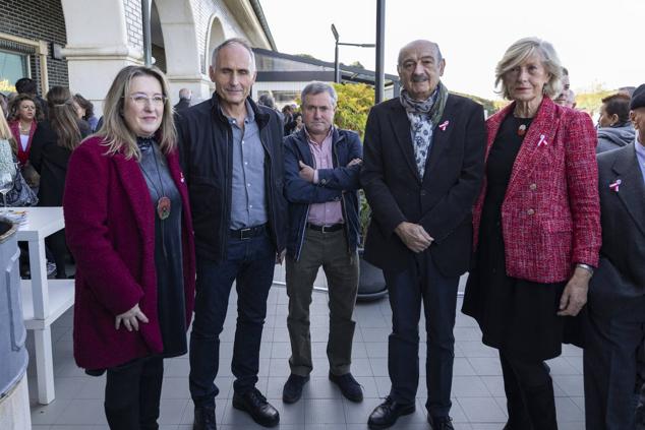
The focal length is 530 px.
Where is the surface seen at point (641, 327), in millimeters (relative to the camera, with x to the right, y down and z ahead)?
(1337, 473, 2232)

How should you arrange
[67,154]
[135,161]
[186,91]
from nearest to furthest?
[135,161] → [67,154] → [186,91]

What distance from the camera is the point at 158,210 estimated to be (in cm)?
225

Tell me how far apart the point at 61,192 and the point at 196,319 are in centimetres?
341

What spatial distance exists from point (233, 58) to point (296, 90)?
17887mm

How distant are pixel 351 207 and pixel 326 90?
2.27ft

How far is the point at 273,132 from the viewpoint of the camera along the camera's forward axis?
9.41ft

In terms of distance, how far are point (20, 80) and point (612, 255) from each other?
6609mm

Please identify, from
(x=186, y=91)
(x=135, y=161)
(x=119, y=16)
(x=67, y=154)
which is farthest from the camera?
(x=186, y=91)

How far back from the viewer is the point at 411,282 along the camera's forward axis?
9.09 feet

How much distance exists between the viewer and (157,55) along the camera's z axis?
71.9ft

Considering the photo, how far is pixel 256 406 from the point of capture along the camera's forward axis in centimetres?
295

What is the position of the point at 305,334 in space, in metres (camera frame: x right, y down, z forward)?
(-0.10, 0.74, 3.27)

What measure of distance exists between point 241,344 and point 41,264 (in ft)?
4.01

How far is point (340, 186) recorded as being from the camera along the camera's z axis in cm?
298

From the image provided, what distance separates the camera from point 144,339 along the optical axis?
7.33 feet

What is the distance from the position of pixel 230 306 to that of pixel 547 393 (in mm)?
3079

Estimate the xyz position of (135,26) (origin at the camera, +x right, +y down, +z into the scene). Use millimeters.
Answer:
(-2608, -2629, 7438)

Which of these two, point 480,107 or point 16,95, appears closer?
point 480,107

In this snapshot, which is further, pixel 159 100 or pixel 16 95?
pixel 16 95

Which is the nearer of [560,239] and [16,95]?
[560,239]

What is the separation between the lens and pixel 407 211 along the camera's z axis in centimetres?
267

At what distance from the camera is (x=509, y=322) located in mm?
2420
